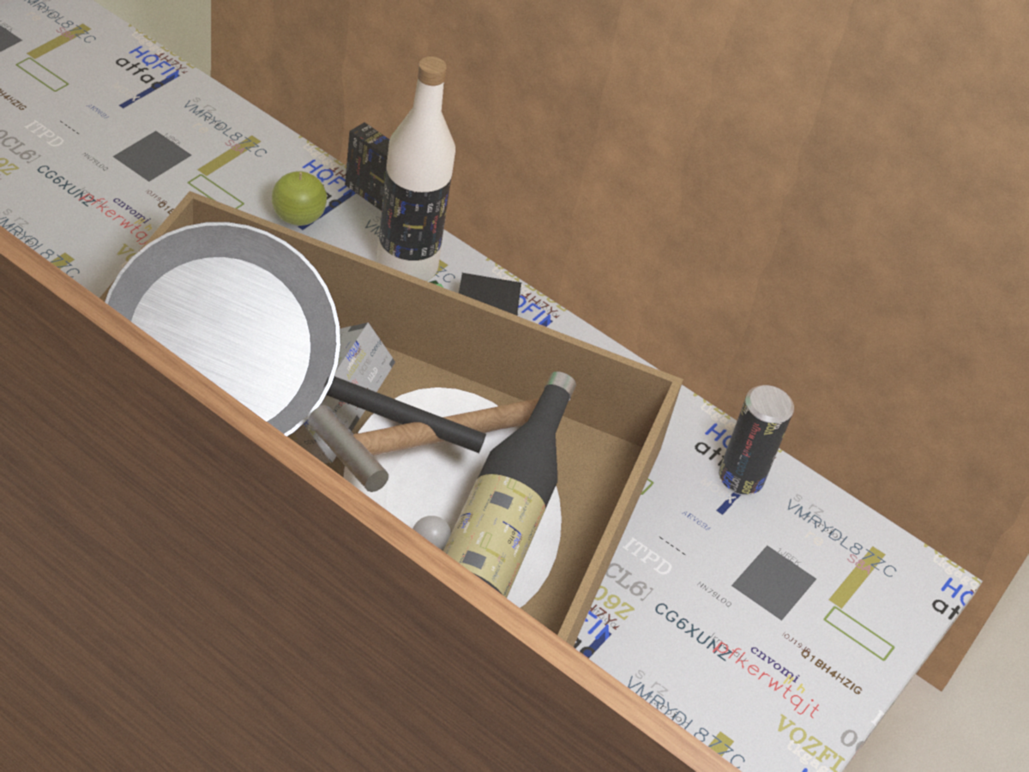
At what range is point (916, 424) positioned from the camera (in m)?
2.206

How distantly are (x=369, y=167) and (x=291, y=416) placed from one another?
1.544ft

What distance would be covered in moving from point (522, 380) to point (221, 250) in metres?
0.377

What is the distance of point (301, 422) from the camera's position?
5.527 ft

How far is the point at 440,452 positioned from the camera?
5.718ft

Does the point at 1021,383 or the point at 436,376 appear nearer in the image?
the point at 436,376

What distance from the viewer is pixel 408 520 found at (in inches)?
66.96

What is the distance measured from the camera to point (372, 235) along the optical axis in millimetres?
2061

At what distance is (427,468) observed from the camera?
173.0 centimetres

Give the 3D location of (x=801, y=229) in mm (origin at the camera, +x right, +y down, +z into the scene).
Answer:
(370, -202, 2147)

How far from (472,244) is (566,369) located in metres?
0.771

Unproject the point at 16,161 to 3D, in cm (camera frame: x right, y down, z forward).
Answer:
(-61.6, -27.8, 205.9)

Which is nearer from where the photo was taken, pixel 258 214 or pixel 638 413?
pixel 638 413

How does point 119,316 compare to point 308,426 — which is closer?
point 119,316

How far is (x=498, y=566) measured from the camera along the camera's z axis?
160.4 cm

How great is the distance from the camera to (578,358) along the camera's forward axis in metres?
1.830

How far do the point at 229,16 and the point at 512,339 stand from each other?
1067 mm
